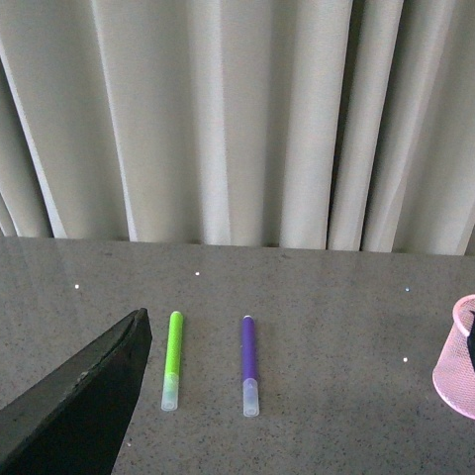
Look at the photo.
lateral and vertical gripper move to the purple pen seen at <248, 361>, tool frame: Left 3.2 centimeters, then down 26.3 centimeters
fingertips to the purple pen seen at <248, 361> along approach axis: 23.6 centimeters
